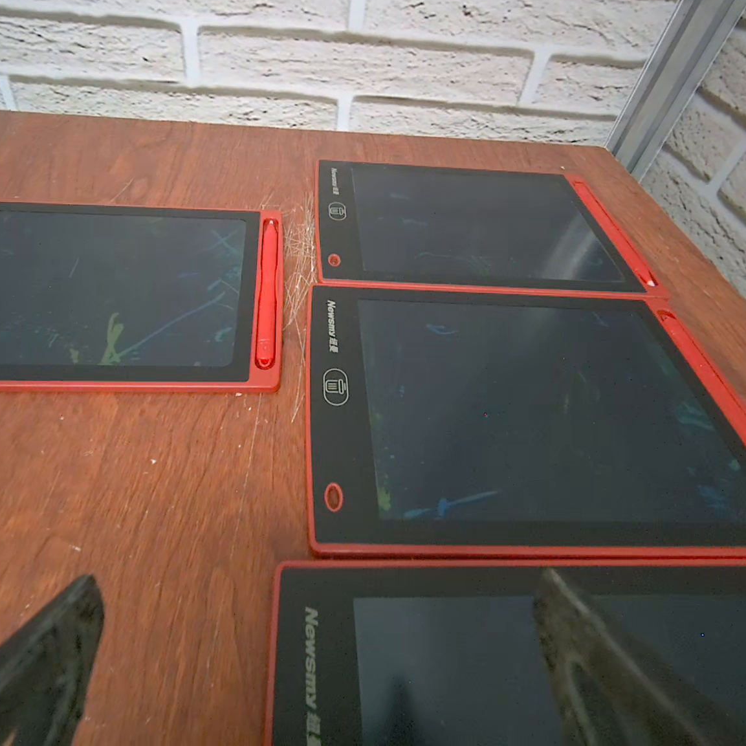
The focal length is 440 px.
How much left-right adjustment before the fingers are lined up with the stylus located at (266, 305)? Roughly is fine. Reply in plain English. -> Close to 3 centimetres to the left.
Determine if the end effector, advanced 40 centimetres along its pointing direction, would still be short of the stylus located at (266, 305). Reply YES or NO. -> NO
